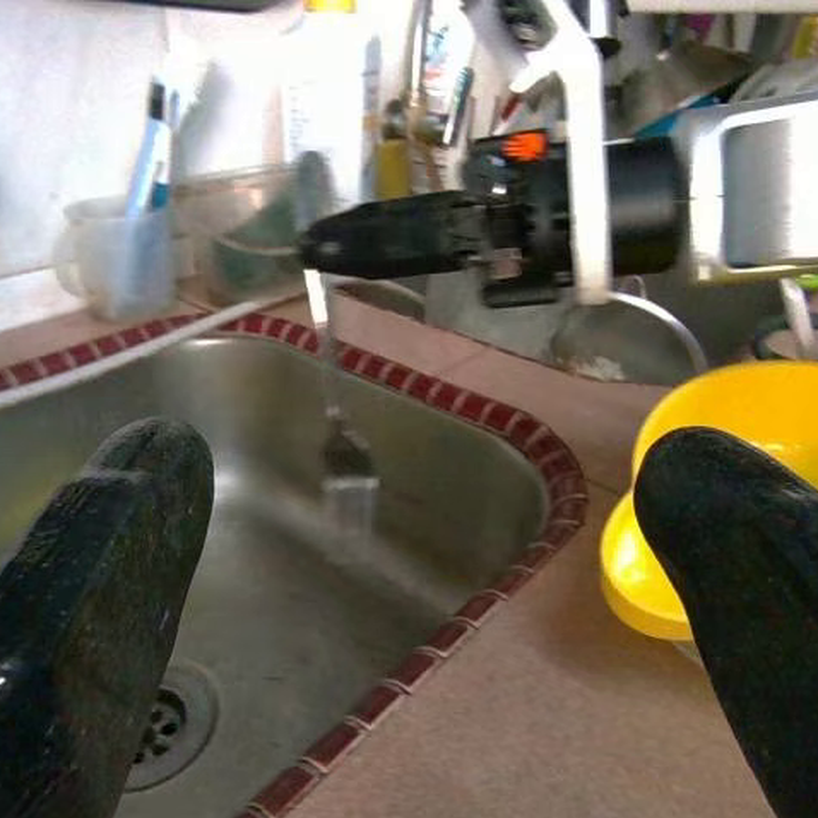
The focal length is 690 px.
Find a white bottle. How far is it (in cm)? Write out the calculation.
Pixel: (331, 55)
Edges: (283, 101), (377, 105)
Span in the image = sqrt((377 - 283)^2 + (105 - 101)^2) = 94 px
Real span: about 7.6 cm
Depth = focal length * real span / span in the image = 690 * 7.6 / 94 = 55.8 cm
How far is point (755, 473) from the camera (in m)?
0.08
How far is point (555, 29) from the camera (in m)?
0.22
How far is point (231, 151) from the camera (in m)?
0.58
